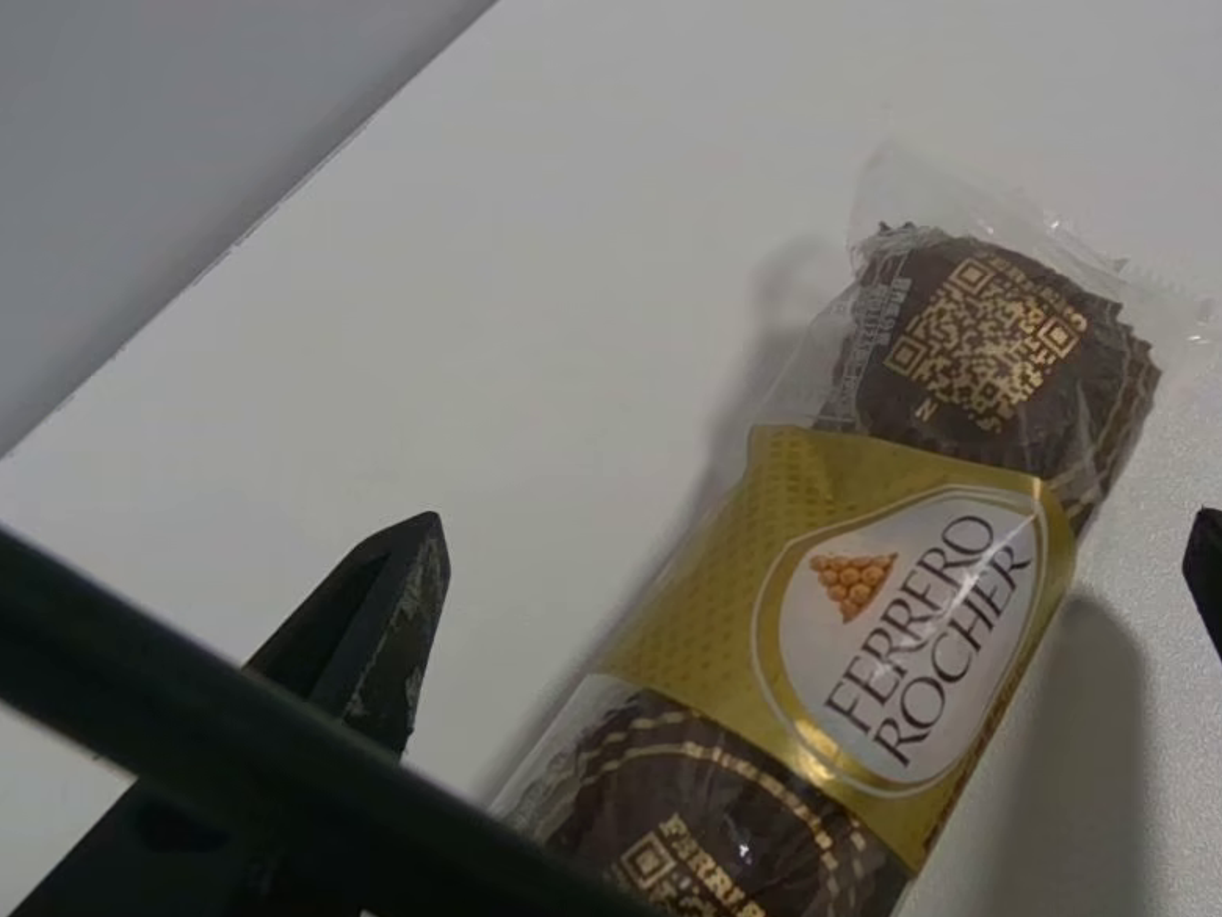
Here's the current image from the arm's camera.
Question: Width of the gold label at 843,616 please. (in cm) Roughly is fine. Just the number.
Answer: 4

